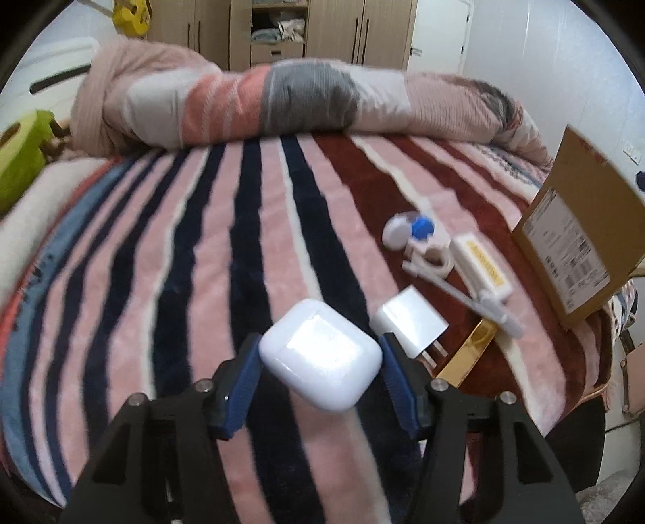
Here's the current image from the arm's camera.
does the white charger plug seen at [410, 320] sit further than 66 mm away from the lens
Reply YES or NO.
YES

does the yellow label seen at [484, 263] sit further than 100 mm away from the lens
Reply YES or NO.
YES

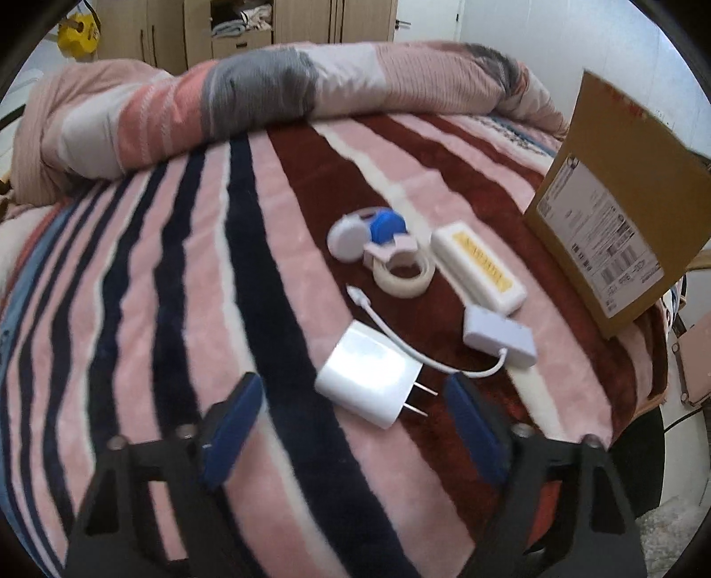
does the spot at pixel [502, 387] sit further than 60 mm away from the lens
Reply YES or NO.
YES

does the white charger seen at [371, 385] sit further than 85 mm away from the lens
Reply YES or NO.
YES

